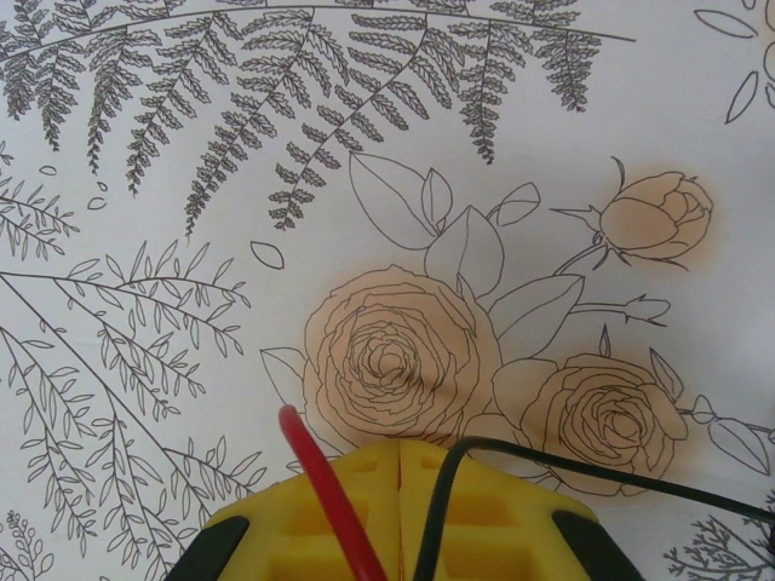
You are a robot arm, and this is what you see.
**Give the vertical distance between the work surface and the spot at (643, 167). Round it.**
0 centimeters

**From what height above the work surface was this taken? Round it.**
9 centimeters

